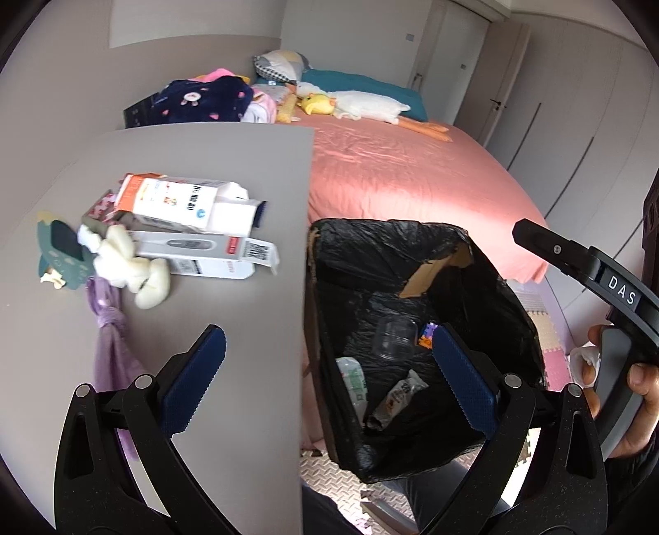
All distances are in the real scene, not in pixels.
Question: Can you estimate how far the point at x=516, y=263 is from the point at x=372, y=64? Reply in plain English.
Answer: Between the point at x=372, y=64 and the point at x=516, y=263, the distance is 257.9 cm.

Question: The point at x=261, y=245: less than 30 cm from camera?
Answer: Yes.

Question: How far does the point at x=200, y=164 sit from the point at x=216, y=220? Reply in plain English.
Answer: The point at x=200, y=164 lies at a distance from the point at x=216, y=220 of about 16.1 cm.

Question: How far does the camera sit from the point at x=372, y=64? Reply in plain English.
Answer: The distance from the camera to the point at x=372, y=64 is 224.0 cm.

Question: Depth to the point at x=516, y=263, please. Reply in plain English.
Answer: The depth of the point at x=516, y=263 is 114.2 cm.

